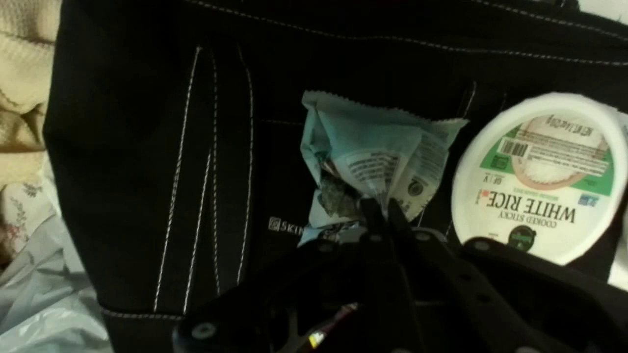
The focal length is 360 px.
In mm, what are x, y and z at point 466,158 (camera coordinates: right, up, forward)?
(105, 15, 250)

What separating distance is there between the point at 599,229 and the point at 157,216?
0.353 m

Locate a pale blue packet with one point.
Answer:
(377, 142)

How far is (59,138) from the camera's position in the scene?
281 millimetres

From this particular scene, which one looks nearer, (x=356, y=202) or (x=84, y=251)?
(x=356, y=202)

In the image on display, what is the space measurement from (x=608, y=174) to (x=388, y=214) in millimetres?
209

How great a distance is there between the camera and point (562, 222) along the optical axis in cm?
26.7

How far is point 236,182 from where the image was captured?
27.0 centimetres

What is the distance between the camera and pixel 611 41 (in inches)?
9.64

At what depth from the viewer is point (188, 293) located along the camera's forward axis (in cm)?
32.2

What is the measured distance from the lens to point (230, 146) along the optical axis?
26.2cm

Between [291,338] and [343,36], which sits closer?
[291,338]

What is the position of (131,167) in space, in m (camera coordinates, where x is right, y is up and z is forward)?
(-0.156, 0.010, 0.306)

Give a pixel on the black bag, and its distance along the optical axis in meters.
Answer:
[113,108], 0.290 meters

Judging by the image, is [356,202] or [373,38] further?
[373,38]

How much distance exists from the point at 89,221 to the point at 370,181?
25.3cm

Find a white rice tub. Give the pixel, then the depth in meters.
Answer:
(540, 172), 0.259 meters

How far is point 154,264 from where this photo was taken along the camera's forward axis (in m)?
0.318

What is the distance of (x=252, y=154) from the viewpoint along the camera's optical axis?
0.268 meters

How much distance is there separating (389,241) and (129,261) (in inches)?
10.58
